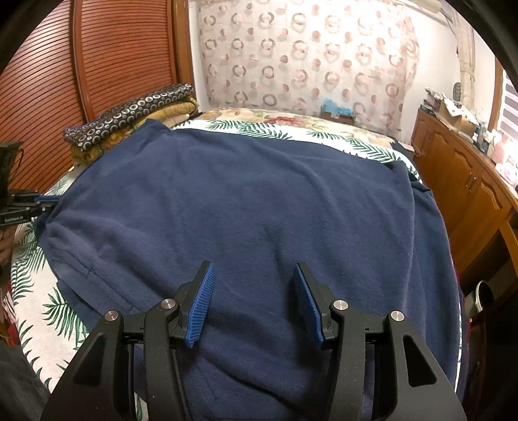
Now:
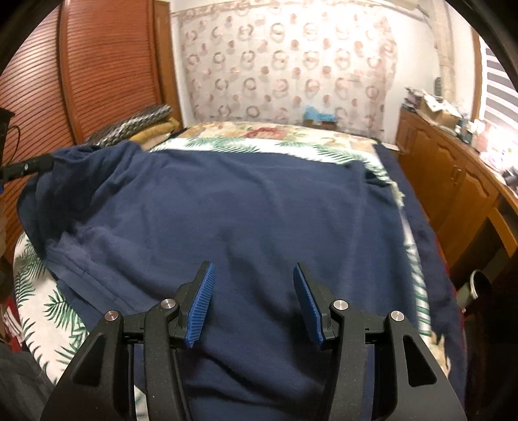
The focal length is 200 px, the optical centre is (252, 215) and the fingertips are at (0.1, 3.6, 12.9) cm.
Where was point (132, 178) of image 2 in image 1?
[150, 161]
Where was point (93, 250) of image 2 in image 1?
[102, 245]
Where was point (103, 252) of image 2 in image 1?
[113, 247]
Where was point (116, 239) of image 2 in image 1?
[129, 232]
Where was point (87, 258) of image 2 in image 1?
[93, 255]
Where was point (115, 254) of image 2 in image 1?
[128, 251]
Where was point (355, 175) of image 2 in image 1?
[400, 176]
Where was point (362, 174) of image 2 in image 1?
[407, 175]
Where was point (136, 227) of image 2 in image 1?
[154, 217]
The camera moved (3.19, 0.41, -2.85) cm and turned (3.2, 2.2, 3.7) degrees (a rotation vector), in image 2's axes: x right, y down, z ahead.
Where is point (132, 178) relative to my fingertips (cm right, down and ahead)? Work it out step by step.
In image 1: (150, 161)
Lens distortion: too large to triangulate
Depth by eye ≈ 25.8 cm
Right of the camera ≈ -18.1 cm
Down from the camera ≈ -5.5 cm
From the fingertips = (right, down, depth) − fingertips = (-18.1, -5.5, 25.8) − (0.1, 3.6, 12.9) = (-18.2, -9.1, 12.9) cm
Would closing now pinch that exact spot? no
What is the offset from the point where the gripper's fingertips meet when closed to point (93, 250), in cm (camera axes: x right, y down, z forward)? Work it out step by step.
In image 1: (102, 245)
Lens distortion: too large to triangulate
Depth by eye ≈ 15.7 cm
Right of the camera ≈ -16.6 cm
Down from the camera ≈ 3.7 cm
From the fingertips = (right, down, depth) − fingertips = (-16.6, 3.7, 15.7) − (0.1, 3.6, 12.9) = (-16.7, 0.1, 2.8) cm
Would closing now pinch that exact spot? no
